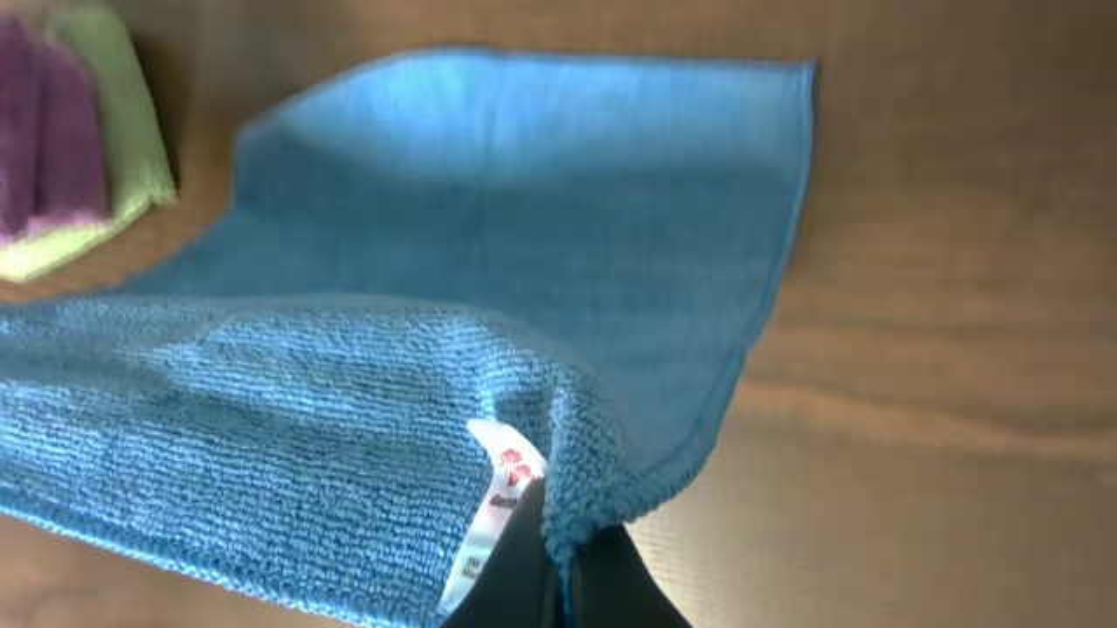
The length of the purple cloth at pixel [72, 194] is what? Tell me briefly. -> 9.2 centimetres end to end.
